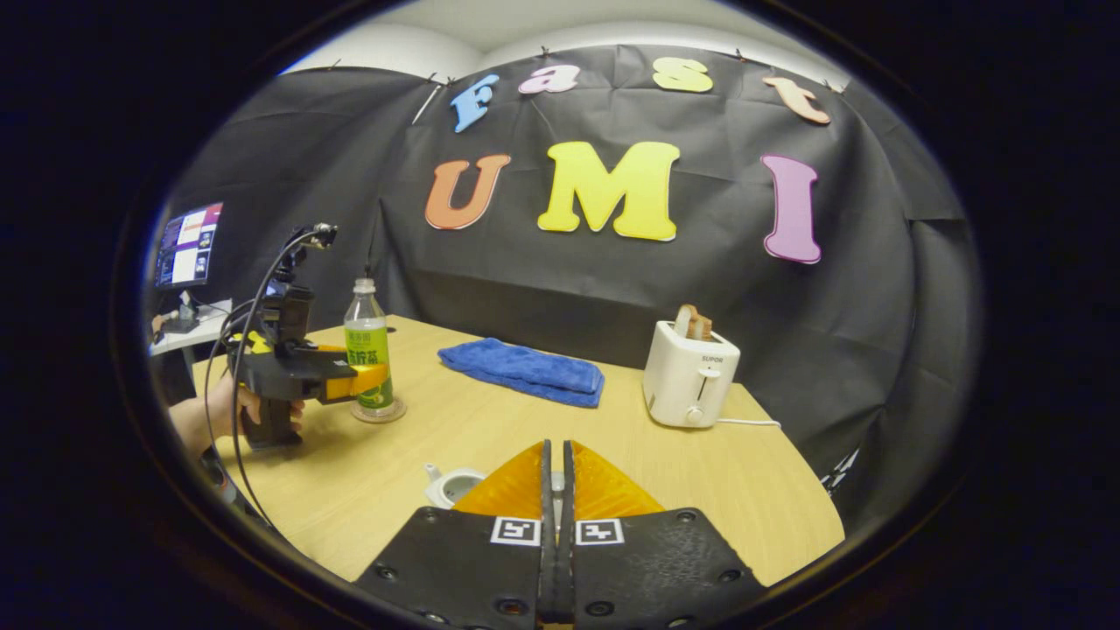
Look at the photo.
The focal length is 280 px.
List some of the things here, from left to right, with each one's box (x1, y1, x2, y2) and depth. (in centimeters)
1. round coaster: [350, 397, 407, 424], 34.9 cm
2. orange letter: [425, 154, 510, 229], 78.9 cm
3. blue towel: [438, 338, 605, 407], 51.9 cm
4. yellow letter: [538, 142, 680, 242], 56.2 cm
5. white toaster: [643, 321, 740, 428], 38.6 cm

